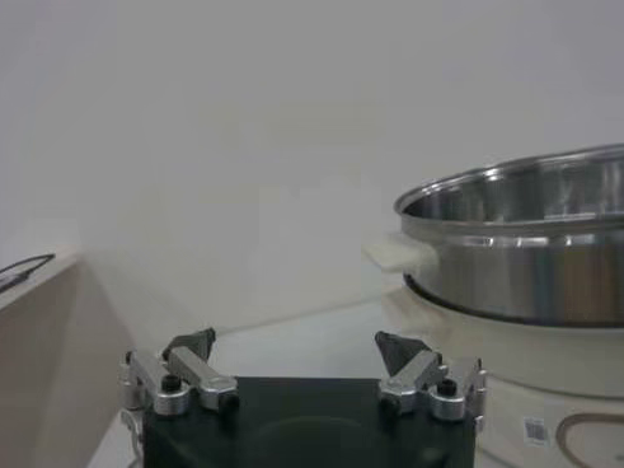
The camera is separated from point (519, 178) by 502 millimetres.
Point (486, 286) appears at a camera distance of 313 millimetres.
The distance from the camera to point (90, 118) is 659 millimetres.
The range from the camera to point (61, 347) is 730 millimetres.
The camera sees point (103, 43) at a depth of 639 millimetres.
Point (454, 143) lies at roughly 708 millimetres from the camera.
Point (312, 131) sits 690 millimetres from the camera.
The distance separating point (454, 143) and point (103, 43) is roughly 589 millimetres.
